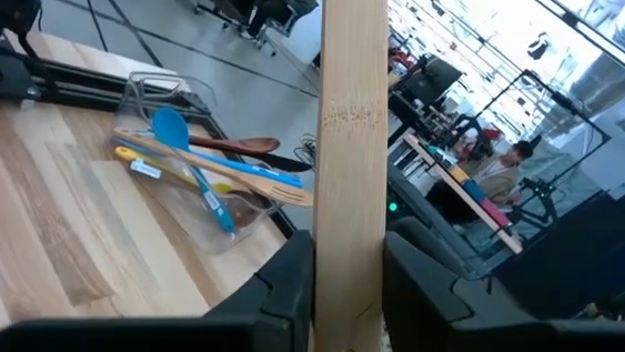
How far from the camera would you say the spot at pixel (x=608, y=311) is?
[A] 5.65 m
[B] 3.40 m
B
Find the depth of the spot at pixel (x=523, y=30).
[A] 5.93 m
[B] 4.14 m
B
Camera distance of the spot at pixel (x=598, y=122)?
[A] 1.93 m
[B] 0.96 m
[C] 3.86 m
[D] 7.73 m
C
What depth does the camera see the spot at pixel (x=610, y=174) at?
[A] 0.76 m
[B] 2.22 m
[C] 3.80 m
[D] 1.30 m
C
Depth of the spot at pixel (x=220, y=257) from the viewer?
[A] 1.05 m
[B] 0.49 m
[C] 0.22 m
B
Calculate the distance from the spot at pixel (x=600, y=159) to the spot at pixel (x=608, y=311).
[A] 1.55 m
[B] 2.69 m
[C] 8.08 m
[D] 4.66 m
A
